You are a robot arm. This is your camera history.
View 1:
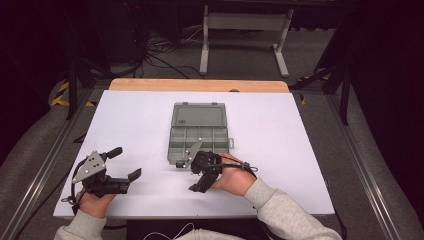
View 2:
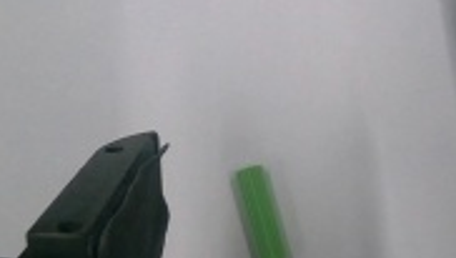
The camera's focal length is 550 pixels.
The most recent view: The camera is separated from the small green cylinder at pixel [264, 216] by 13.3cm.
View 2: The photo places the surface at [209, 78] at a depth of 14.6cm.
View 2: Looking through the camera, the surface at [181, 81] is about 14.6cm away.
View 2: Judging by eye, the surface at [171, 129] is 14.5cm from the camera.
